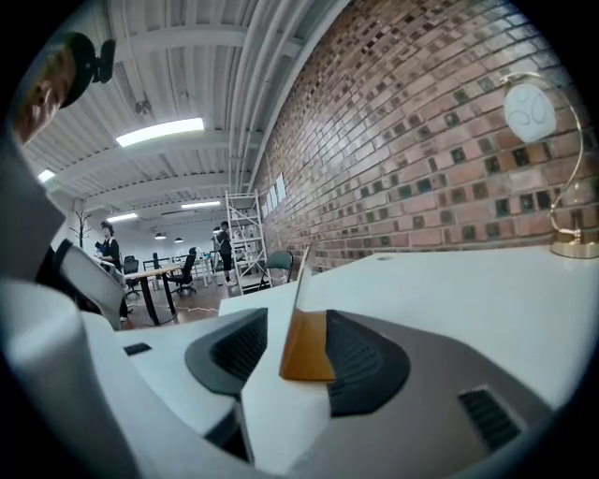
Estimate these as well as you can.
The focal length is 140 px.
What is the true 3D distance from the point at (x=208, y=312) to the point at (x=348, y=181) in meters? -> 2.30 metres
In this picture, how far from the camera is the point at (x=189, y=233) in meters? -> 3.40 metres
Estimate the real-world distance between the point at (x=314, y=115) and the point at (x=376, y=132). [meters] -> 0.54 metres
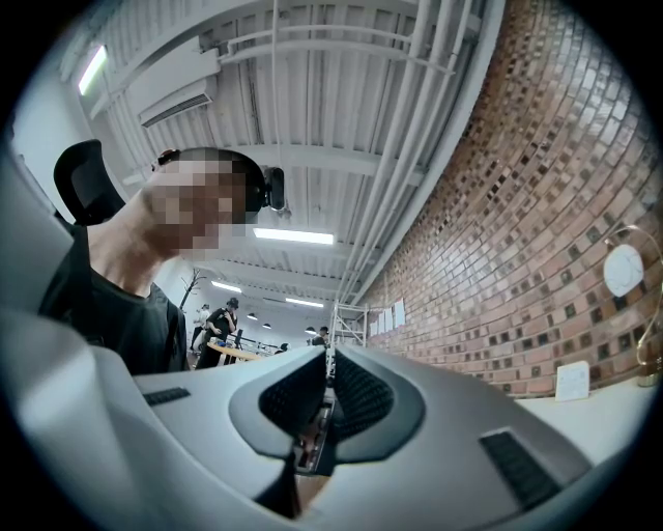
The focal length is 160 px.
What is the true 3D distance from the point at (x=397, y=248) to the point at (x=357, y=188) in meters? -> 0.90 metres
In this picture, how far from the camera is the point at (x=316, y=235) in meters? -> 1.94 metres
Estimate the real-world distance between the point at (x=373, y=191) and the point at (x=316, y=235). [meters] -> 0.86 metres
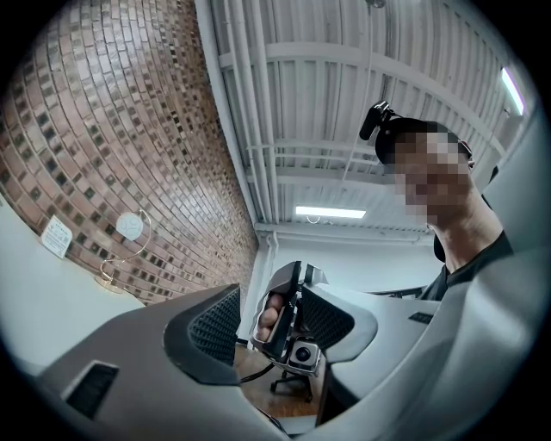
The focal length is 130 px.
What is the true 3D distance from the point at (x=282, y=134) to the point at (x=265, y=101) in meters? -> 0.63 metres
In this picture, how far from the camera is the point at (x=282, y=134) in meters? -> 1.62 metres
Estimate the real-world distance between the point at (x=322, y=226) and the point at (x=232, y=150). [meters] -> 2.40 metres
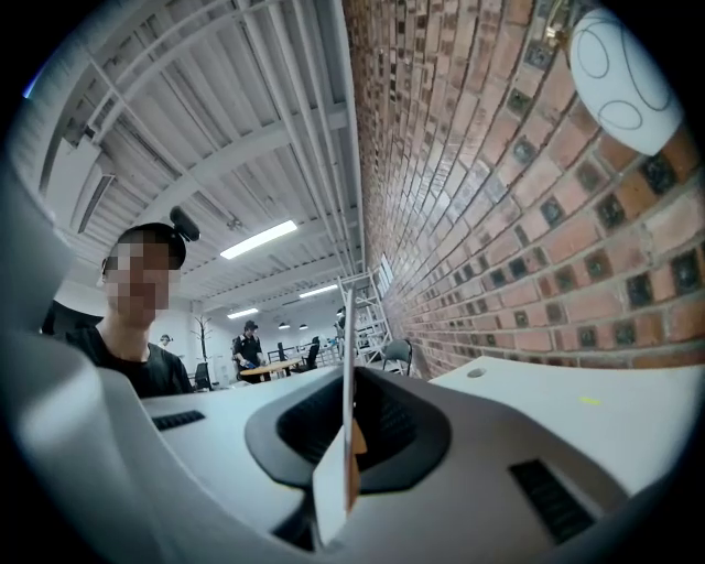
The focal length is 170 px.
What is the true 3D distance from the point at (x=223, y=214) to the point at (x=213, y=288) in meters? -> 2.44 metres
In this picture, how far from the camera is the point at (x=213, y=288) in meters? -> 3.31 metres
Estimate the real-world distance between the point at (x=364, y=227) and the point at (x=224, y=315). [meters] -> 4.51 metres
